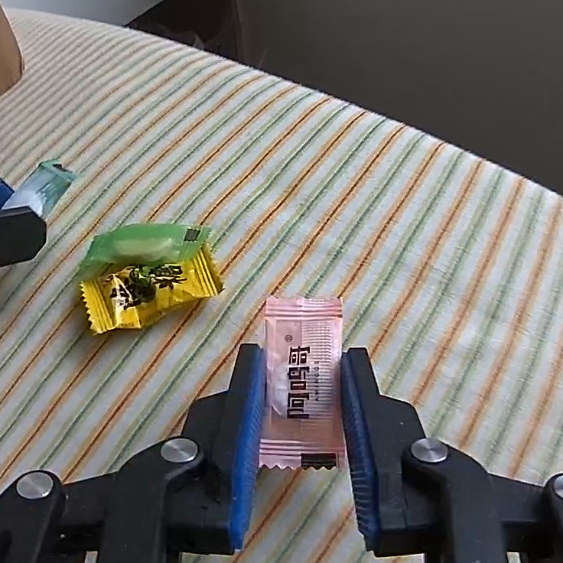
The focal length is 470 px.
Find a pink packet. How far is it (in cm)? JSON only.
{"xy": [303, 330], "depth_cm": 12.9}
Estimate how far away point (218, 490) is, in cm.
7.1
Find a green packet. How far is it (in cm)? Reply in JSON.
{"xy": [133, 243], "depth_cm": 15.6}
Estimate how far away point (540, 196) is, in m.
0.173
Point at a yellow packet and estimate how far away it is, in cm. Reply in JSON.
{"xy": [133, 294], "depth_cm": 14.7}
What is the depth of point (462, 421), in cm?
12.8
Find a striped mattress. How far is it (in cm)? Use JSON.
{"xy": [545, 340], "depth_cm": 14.0}
